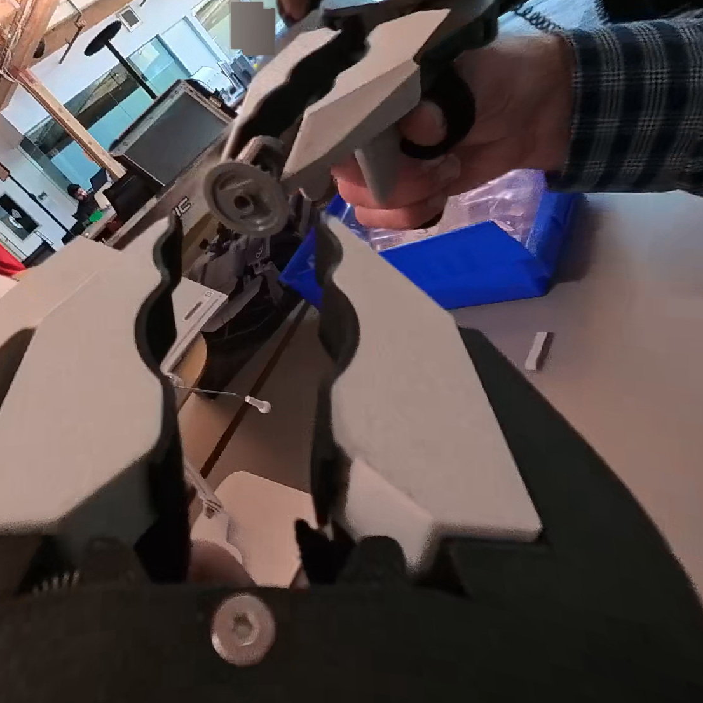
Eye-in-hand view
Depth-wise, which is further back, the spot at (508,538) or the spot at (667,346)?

the spot at (667,346)

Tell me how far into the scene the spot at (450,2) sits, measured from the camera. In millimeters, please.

189 millimetres

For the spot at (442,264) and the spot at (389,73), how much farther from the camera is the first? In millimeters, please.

346 millimetres

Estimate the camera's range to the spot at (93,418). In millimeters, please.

71 millimetres

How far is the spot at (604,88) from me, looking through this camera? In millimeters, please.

258 millimetres

